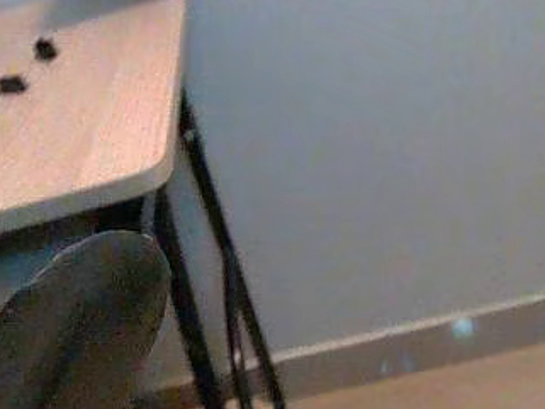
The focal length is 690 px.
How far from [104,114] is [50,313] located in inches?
16.67

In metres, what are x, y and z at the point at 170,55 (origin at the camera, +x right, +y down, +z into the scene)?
(-0.079, -0.117, 0.552)

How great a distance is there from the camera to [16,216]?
0.41m

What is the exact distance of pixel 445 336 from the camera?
3.454ft

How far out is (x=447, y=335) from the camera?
105.1 cm

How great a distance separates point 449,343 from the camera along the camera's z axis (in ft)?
3.48

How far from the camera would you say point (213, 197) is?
0.87m

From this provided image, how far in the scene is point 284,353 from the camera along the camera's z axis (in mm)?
1067

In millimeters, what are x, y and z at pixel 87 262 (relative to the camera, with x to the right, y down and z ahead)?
(-23, 7, 90)

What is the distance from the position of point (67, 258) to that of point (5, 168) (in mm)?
379

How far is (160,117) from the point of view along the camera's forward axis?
1.502 ft

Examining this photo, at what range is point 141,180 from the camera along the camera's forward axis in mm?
404

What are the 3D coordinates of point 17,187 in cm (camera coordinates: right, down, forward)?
(-14.9, -1.0, 42.1)

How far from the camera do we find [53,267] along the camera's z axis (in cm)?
9.2
